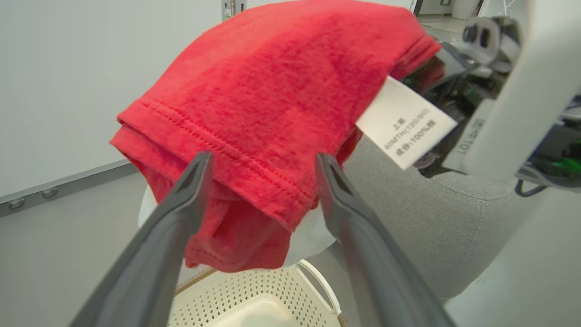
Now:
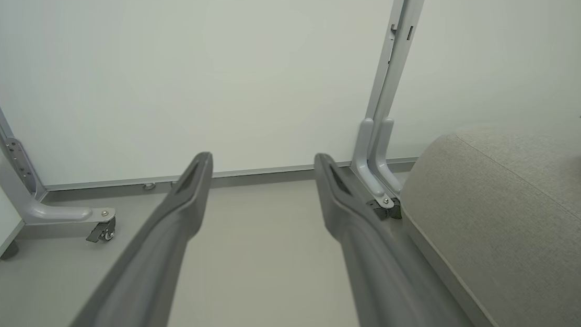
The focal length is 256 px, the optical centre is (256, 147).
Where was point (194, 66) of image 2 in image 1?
[30, 63]
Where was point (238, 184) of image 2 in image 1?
[121, 175]
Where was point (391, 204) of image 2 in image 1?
hidden
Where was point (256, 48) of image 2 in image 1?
[97, 36]
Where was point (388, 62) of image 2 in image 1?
hidden
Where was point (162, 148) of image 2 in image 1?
[18, 156]
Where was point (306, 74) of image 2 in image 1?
[157, 56]
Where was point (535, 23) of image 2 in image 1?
out of view
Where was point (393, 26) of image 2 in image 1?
[226, 5]
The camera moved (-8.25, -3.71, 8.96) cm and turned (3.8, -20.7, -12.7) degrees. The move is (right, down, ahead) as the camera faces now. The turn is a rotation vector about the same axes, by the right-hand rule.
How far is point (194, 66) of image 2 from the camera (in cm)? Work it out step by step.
In image 1: (30, 63)
Lens distortion: too large to triangulate
Estimated depth ≈ 60.6 cm
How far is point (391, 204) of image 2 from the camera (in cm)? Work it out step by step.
In image 1: hidden, so can't triangulate
Estimated depth ≈ 70.4 cm
